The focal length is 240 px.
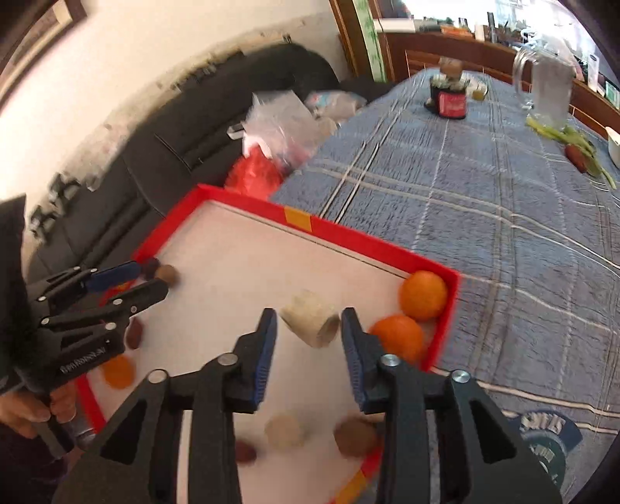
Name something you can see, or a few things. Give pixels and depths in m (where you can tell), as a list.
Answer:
- blue plaid cloth (484, 217): 0.163 m
- glass jug (550, 85)
- red can (452, 102): 0.233 m

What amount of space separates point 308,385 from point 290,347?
28 mm

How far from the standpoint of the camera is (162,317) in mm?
180

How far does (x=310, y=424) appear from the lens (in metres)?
0.116

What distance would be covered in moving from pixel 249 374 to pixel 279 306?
0.301ft

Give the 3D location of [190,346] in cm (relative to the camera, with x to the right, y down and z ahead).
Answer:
(-9.0, 7.0, 16.0)

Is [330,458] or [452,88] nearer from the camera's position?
[330,458]

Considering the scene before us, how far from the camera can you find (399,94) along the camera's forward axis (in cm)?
31.2

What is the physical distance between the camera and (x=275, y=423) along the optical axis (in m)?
0.110

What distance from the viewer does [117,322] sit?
0.110m

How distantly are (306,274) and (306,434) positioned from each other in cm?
11.0

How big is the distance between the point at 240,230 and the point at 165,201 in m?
0.740

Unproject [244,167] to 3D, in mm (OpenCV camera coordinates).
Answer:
(-164, -231, 579)

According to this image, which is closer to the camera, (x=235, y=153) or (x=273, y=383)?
(x=273, y=383)

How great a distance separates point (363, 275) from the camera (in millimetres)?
162

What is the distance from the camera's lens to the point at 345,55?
1.092m

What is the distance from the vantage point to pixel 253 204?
21.0cm

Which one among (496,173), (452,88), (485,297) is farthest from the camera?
(452,88)
